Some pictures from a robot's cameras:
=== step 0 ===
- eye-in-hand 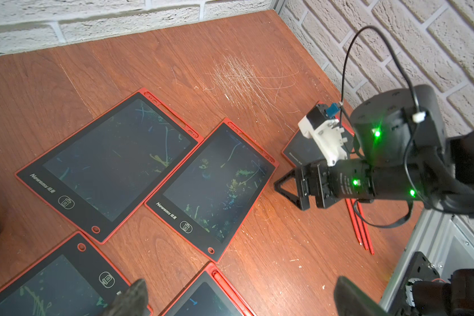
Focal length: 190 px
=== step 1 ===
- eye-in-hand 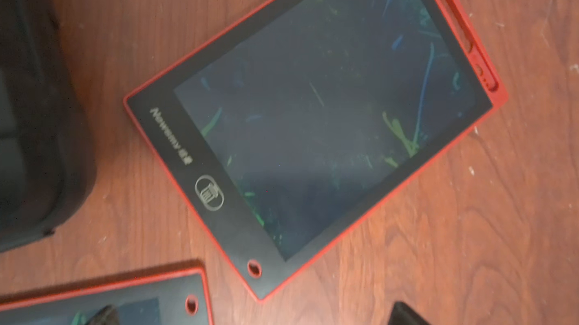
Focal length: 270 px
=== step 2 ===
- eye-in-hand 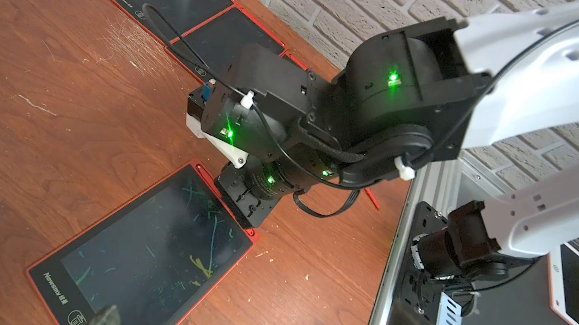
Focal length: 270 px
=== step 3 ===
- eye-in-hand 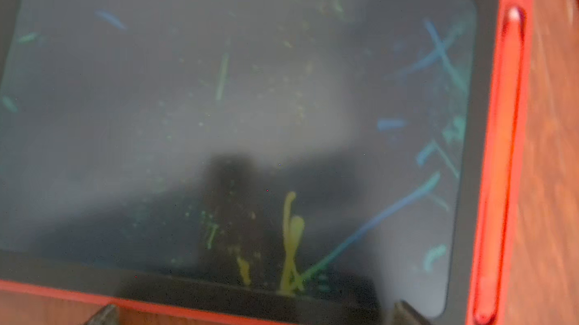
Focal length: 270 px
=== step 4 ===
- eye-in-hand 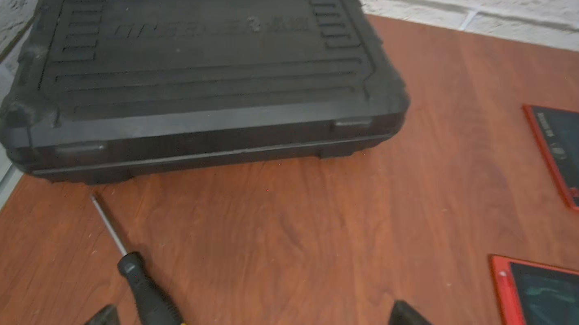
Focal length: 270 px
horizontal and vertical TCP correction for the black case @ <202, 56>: left: 0.054 m, up: 0.048 m
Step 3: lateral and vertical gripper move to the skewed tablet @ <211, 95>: left: 0.017 m, up: 0.061 m
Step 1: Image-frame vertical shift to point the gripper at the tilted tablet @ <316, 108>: up
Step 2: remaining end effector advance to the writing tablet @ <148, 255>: 0.176 m
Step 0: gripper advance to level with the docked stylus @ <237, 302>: 0.114 m
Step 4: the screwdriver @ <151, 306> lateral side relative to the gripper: left
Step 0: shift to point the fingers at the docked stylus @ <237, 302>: left: 0.009 m, down: 0.203 m
